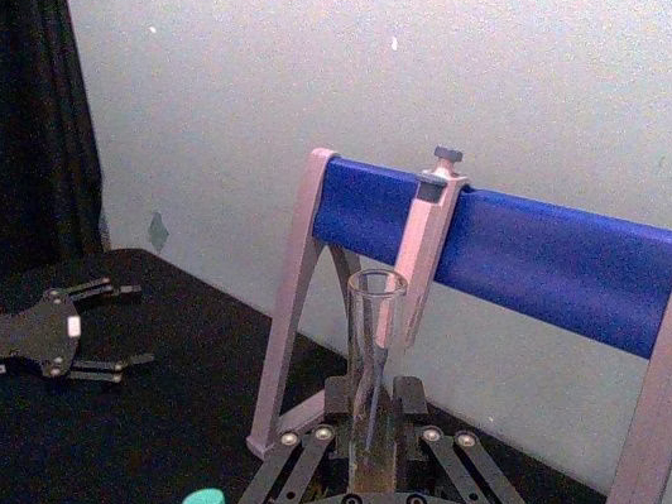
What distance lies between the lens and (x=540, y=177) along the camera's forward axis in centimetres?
40.2

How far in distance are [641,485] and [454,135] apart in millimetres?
299

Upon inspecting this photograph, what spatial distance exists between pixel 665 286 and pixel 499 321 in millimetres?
218

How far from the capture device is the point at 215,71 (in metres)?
0.645

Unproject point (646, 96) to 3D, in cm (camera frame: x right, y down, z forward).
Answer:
(21.7, -10.9, 33.5)

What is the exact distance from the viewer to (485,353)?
481 mm

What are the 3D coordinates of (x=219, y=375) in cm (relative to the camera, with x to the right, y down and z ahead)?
(-13.2, 14.1, 57.4)

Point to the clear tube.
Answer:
[377, 335]

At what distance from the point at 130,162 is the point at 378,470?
0.833 m

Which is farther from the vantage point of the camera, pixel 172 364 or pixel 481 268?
pixel 172 364

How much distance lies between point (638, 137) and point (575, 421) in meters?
0.250

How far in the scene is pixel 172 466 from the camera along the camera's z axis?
44.6cm

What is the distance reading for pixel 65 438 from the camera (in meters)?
0.472

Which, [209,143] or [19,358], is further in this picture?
[209,143]

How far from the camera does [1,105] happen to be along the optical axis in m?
0.858

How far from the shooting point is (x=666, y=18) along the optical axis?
0.315m

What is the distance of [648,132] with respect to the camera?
340 mm

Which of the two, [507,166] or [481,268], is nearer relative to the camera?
[481,268]
